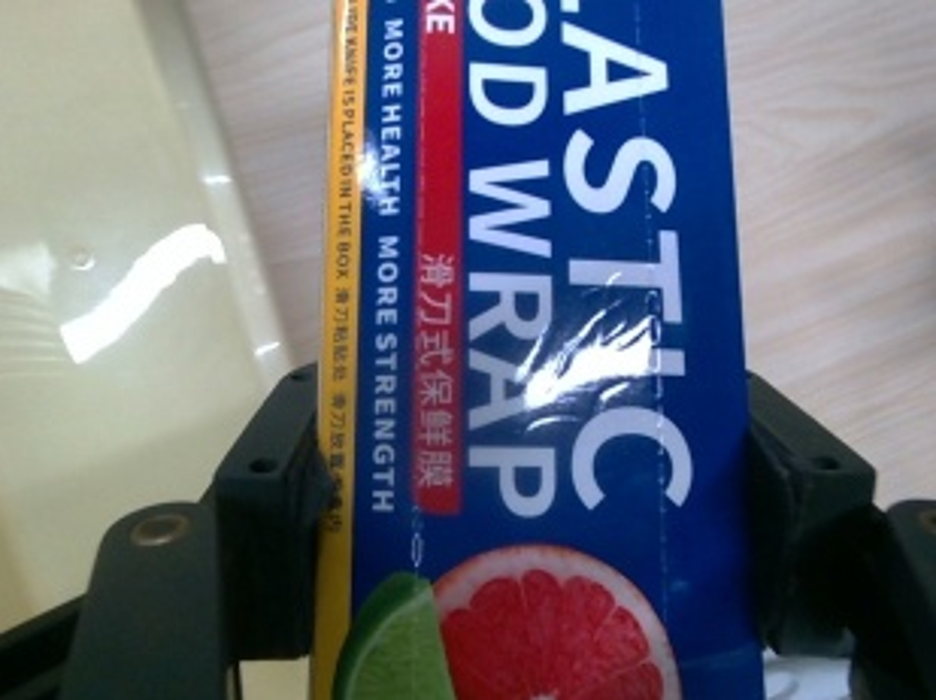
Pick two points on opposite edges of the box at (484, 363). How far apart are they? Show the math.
Physical span ~ 5.4 cm
Opposite edges: (322, 363), (743, 363)
Span in pixels = 743 - 322 = 421 px
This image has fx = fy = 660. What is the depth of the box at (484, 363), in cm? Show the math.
Distance from the camera = focal length * physical span / span in pixels = 660 * 5.4 / 421 = 8.5 cm
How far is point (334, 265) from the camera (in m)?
0.09
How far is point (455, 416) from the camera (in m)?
0.08
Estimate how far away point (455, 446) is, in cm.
8.1
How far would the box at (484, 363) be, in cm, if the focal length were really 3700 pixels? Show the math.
Distance from the camera = focal length * physical span / span in pixels = 3700 * 5.4 / 421 = 47.5 cm
